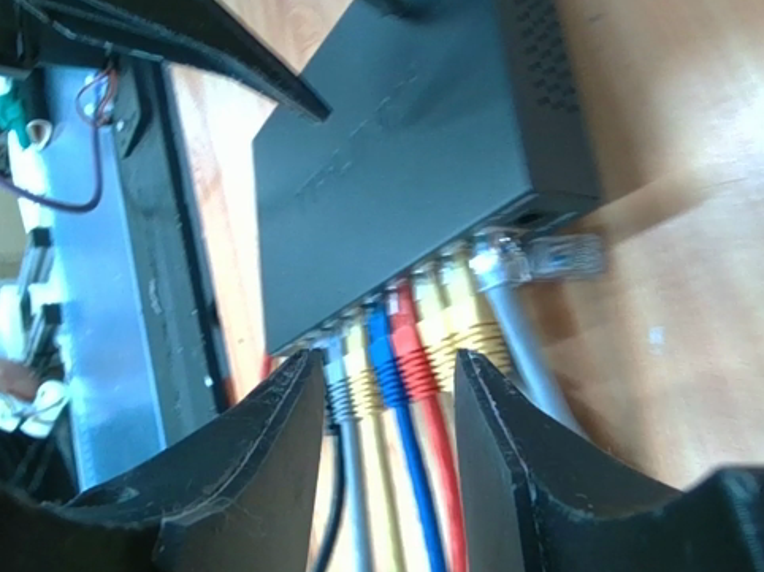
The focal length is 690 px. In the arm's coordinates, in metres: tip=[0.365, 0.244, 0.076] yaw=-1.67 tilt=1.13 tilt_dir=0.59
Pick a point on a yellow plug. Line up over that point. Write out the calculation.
Yellow plug: pixel (468, 316)
Where the gripper would land: (532, 344)
Gap right in the image ≈ -0.018 m
Gap up in the image ≈ 0.006 m
Image right, in the arm's axes = (cos(yaw), sin(yaw)) = (cos(-1.67), sin(-1.67)) = (-0.099, -0.995)
Image up, in the arm's axes = (-sin(yaw), cos(yaw)) = (0.995, -0.099)
Move = gap right × image right + gap up × image up = -0.018 × (-0.099, -0.995) + 0.006 × (0.995, -0.099) = (0.008, 0.017) m
New position = tip + move = (0.365, 0.244) + (0.008, 0.017) = (0.373, 0.261) m
Length of the move = √(0.008² + 0.017²) = 0.019 m
Lined up before moving (within 0.02 m)? 0.019 < 0.02, so yes
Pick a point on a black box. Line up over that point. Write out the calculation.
Black box: pixel (450, 151)
Where the gripper would land: (532, 344)
Gap right in the image ≈ -0.021 m
Gap up in the image ≈ 0.051 m
Image right, in the arm's axes = (cos(yaw), sin(yaw)) = (cos(-1.67), sin(-1.67)) = (-0.099, -0.995)
Image up, in the arm's axes = (-sin(yaw), cos(yaw)) = (0.995, -0.099)
Move = gap right × image right + gap up × image up = -0.021 × (-0.099, -0.995) + 0.051 × (0.995, -0.099) = (0.053, 0.016) m
New position = tip + move = (0.365, 0.244) + (0.053, 0.016) = (0.418, 0.260) m
Length of the move = √(0.053² + 0.016²) = 0.055 m
Lined up before moving (within 0.02 m)? 0.055 ≥ 0.02, so no
